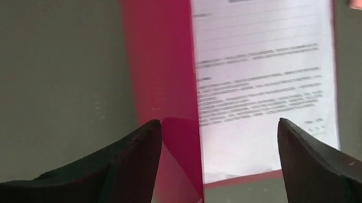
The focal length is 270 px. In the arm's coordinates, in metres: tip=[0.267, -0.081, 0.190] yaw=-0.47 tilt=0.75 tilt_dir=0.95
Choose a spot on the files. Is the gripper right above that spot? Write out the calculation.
Files: pixel (262, 50)
Going straight down, the gripper lands at: (201, 88)
Offset right in the image ≈ 0.073 m
Offset up in the image ≈ 0.046 m
Image right, in the arm's axes = (cos(yaw), sin(yaw)) = (cos(-0.47), sin(-0.47)) = (0.892, -0.453)
Image up, in the arm's axes = (-sin(yaw), cos(yaw)) = (0.453, 0.892)
Move = offset right * image right + offset up * image up = 0.073 * (0.892, -0.453) + 0.046 * (0.453, 0.892) = (0.086, 0.008) m
New position = tip + move = (0.267, -0.081) + (0.086, 0.008) = (0.353, -0.073) m
Distance to move = sqrt(0.086^2 + 0.008^2) = 0.086 m
Lined up (within 0.02 m)? 0.086 >= 0.02, so no
